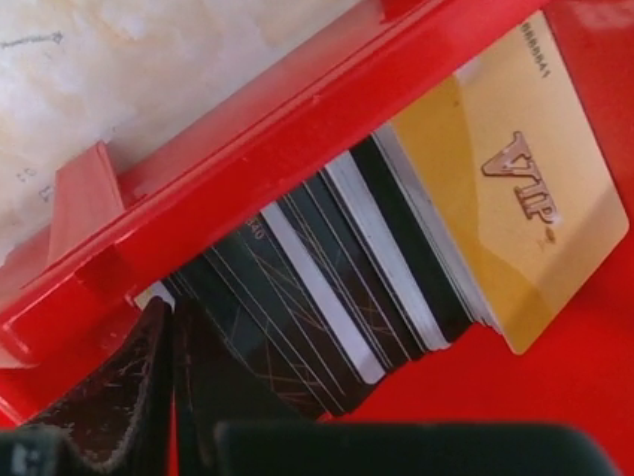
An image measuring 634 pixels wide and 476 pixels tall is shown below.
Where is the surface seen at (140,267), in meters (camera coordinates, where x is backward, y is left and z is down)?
(-0.089, 0.025, 0.004)

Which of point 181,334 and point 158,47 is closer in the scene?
point 181,334

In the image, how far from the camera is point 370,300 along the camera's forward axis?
17.6 centimetres

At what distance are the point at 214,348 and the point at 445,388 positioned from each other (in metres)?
0.089

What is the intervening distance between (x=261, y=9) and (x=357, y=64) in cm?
7.9

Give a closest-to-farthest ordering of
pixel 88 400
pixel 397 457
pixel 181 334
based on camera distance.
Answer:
1. pixel 397 457
2. pixel 88 400
3. pixel 181 334

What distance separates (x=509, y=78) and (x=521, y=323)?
0.063 m

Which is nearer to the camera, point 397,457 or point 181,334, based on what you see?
point 397,457

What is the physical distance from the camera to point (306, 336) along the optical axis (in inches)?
6.85

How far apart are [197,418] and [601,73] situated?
0.435 feet

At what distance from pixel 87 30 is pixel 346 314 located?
0.320 ft

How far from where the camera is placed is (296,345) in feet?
0.571

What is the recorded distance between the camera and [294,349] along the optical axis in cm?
17.4

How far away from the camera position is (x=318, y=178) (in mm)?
159

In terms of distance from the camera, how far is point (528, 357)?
0.179 m

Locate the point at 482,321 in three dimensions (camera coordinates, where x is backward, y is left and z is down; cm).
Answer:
(-18.5, -4.3, 2.2)

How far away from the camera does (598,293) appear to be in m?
0.188

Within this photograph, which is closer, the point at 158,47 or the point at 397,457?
the point at 397,457

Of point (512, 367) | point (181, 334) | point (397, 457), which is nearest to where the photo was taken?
point (397, 457)

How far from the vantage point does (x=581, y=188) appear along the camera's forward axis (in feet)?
0.605

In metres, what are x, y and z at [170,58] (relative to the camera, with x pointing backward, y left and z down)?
(-0.155, 0.036, -0.044)

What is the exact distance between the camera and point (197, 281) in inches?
6.27

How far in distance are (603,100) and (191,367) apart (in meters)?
0.126
